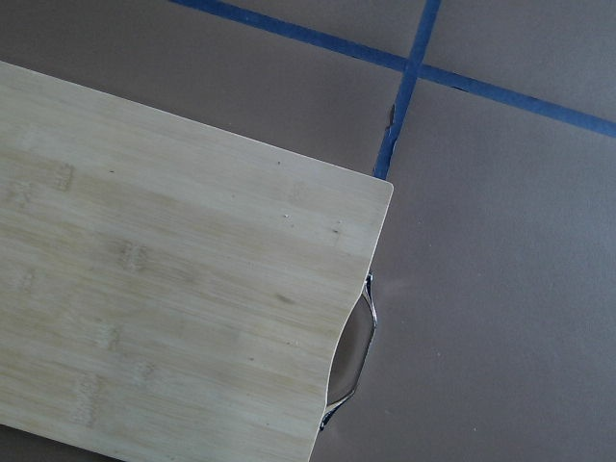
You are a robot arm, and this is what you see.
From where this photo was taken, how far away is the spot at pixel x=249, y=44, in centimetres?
32.0 centimetres
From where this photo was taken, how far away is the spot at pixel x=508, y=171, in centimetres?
32.5 centimetres
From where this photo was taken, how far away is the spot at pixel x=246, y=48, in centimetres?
32.0 centimetres
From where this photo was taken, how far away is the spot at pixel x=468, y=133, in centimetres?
32.4 centimetres
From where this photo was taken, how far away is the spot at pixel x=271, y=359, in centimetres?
31.3 centimetres
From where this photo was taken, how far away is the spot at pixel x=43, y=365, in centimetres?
31.4 centimetres
